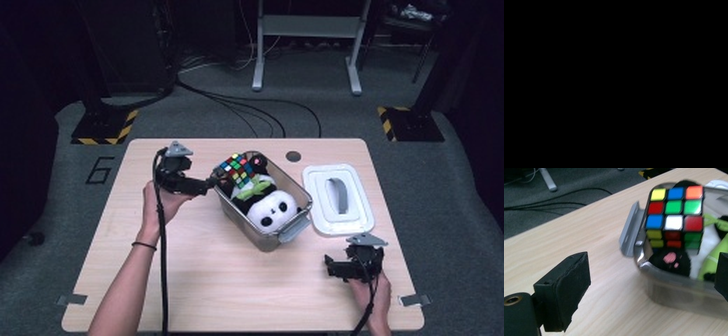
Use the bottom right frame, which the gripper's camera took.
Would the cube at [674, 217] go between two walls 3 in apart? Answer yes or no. Yes.
